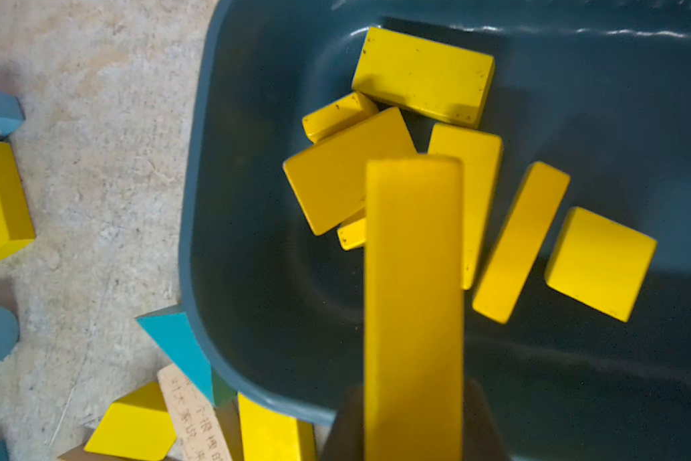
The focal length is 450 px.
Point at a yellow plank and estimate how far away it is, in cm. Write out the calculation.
Position in the image: (413, 304)
Edges: (365, 364), (462, 364)
Span in pixels = 462 − 365 = 97 px
Actual span ≈ 1.7 cm
Distance from the camera = focal length × actual span / span in pixels = 450 × 1.7 / 97 = 7.9 cm
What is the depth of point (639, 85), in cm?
19.1
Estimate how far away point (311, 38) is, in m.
0.212
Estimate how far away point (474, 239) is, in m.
0.175
